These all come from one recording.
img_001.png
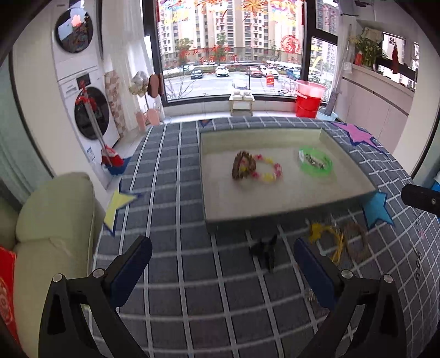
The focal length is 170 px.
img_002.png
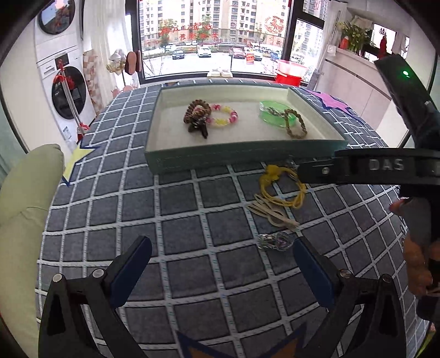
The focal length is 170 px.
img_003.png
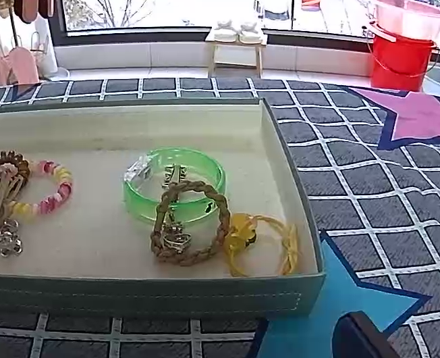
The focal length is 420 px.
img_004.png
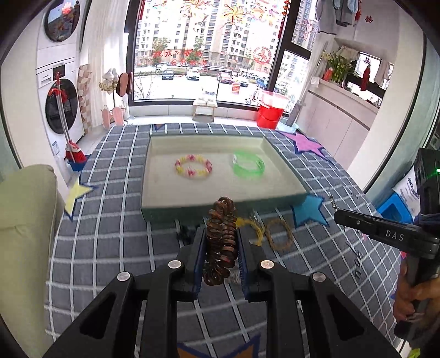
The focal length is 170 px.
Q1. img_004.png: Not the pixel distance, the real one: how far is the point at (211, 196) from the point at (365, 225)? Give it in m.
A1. 0.24 m

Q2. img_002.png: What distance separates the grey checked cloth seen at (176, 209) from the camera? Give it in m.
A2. 0.16 m

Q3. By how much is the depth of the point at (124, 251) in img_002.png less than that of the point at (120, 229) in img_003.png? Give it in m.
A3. 0.14 m

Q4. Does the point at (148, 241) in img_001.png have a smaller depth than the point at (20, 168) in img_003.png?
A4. yes

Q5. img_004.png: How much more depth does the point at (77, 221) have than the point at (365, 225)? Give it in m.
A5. 0.06 m

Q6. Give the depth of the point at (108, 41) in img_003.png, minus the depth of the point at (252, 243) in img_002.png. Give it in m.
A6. 1.86 m

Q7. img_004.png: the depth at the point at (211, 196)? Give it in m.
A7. 0.29 m

